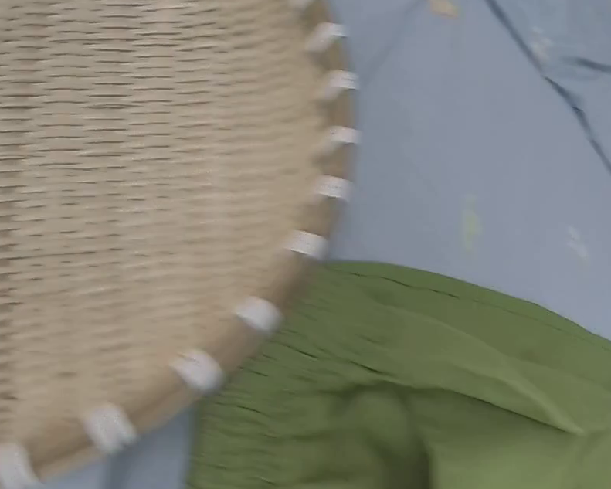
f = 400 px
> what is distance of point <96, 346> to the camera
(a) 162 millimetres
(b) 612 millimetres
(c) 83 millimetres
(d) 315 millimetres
(a)
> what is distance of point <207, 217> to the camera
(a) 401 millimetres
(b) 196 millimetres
(b)
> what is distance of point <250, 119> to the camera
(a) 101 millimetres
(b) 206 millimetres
(b)
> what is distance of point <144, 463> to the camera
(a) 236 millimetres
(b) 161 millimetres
(b)
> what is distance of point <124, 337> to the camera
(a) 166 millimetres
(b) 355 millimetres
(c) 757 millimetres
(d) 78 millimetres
(a)
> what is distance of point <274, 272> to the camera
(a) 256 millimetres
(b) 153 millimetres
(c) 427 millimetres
(b)
